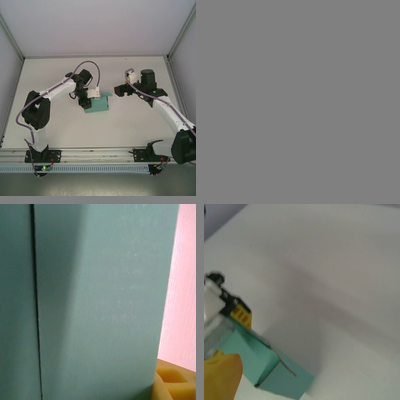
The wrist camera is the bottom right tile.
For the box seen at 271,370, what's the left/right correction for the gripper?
58 millimetres left.
